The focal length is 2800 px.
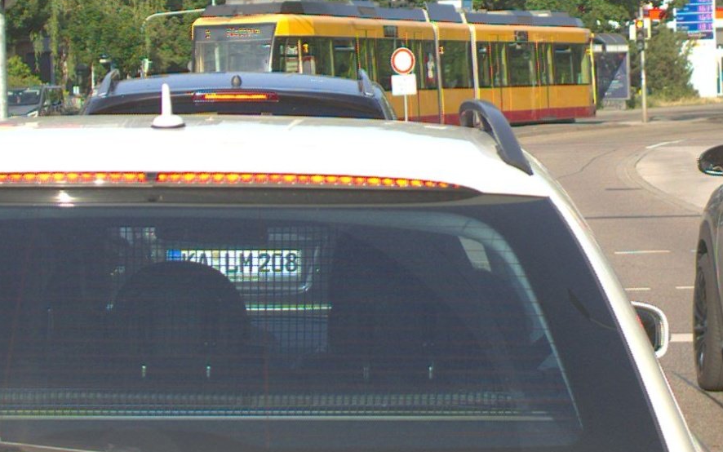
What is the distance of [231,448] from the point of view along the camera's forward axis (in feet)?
11.9

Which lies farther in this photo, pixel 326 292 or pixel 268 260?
pixel 268 260

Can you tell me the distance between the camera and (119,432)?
11.0ft

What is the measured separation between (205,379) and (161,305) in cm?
20

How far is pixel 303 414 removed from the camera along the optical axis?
3498 millimetres

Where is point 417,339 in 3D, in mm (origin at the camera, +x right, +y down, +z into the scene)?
(70, 141, 3535)

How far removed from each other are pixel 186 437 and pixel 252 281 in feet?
0.73

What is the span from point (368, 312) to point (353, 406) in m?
0.40

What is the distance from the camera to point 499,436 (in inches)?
142

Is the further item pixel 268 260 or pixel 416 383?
pixel 268 260

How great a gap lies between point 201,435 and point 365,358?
0.81 feet

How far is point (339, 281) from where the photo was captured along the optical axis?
145 inches

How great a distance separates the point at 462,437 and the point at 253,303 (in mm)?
482

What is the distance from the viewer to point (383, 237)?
373cm

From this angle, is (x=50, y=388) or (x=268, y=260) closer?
(x=50, y=388)

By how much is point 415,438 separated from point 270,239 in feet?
1.32

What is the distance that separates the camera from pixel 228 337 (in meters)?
3.62

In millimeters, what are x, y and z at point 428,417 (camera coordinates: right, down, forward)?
(83, 233, 3447)

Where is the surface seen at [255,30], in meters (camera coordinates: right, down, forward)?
(-2.31, -4.24, 60.96)

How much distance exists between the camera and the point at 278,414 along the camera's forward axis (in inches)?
141

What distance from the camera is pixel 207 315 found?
367 cm
